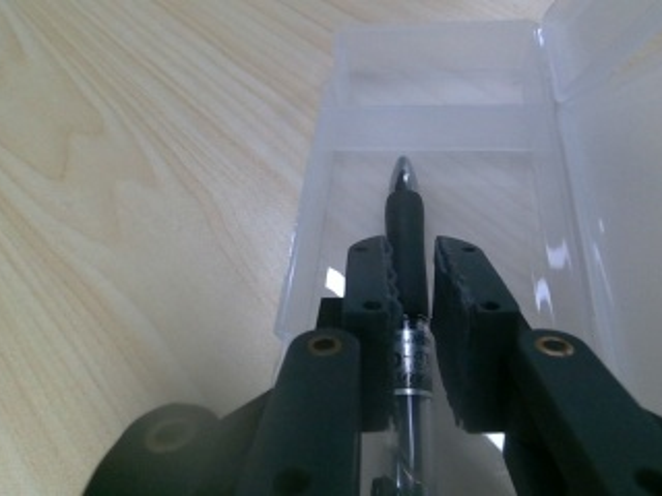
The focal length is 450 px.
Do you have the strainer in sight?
Nope.
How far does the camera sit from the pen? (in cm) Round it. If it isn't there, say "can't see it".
The distance from the camera to the pen is 11 cm.
